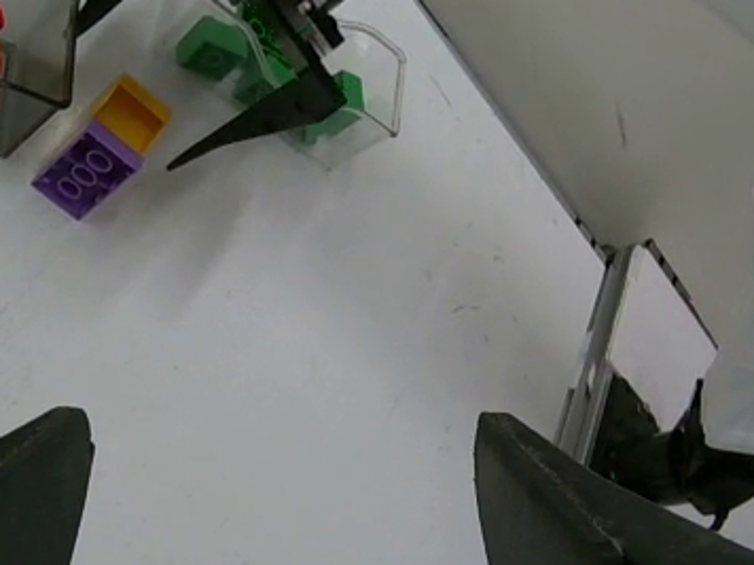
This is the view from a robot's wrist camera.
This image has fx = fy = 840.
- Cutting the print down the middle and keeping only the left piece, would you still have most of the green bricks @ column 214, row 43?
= yes
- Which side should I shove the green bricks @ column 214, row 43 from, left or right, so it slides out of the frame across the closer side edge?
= right
